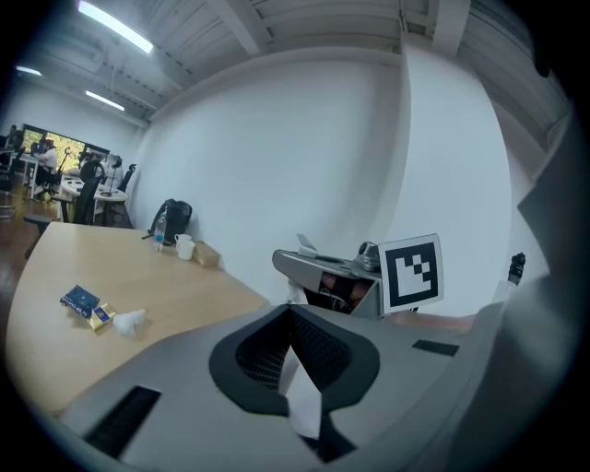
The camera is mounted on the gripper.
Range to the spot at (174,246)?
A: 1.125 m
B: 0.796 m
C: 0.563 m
B

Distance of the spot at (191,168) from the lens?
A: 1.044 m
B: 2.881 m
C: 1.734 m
A

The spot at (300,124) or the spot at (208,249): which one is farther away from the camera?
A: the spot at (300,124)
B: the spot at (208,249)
B

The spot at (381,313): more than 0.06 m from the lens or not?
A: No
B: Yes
B

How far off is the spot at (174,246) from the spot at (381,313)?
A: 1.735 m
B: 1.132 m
B

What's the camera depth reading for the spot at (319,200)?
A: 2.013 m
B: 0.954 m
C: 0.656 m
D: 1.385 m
C

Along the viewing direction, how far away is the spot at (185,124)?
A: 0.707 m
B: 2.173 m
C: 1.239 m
C

